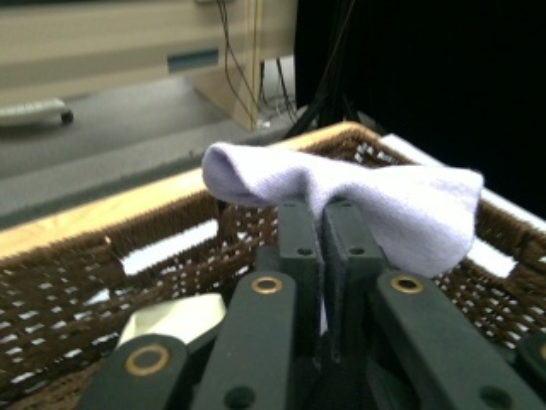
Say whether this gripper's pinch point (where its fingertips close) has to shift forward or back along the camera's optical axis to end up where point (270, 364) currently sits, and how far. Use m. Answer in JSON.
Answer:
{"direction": "back", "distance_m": 0.060}

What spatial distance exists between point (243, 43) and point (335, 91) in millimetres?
433

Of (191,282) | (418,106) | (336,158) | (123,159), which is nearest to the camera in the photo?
(191,282)

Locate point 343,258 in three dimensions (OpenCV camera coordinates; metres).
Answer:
(0.015, 0.011, 0.078)

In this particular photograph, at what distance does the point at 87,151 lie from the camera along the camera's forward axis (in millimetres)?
1580

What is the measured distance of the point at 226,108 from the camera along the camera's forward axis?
1.908 metres

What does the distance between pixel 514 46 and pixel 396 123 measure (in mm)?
499

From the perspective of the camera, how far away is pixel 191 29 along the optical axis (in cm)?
138.3

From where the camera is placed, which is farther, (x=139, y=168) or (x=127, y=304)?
(x=139, y=168)

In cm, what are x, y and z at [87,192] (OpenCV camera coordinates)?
(-69.4, -4.8, 138.1)

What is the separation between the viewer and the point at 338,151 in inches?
13.47

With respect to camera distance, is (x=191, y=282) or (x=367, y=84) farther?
(x=367, y=84)

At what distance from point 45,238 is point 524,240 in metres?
0.441

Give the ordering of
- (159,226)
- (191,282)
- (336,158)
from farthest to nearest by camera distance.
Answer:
(336,158) → (191,282) → (159,226)

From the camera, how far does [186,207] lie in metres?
0.265

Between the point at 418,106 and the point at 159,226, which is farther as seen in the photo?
the point at 418,106

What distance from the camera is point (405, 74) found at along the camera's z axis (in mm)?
1393

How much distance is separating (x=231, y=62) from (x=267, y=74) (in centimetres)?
32.5

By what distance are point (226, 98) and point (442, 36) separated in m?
1.033

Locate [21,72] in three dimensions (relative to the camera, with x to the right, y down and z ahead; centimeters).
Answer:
(-79.6, -41.9, 115.9)

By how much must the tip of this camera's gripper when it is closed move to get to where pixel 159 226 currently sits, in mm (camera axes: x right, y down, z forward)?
(-90, 8, 145)

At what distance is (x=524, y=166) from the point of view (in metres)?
1.129

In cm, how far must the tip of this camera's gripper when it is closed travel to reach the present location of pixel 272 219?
21.5

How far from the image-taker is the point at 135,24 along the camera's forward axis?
49.66 inches

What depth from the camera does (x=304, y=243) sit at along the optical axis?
3.29 inches

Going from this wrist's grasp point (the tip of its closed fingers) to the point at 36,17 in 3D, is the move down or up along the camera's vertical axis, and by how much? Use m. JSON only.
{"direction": "up", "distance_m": 0.566}

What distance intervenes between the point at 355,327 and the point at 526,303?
251mm
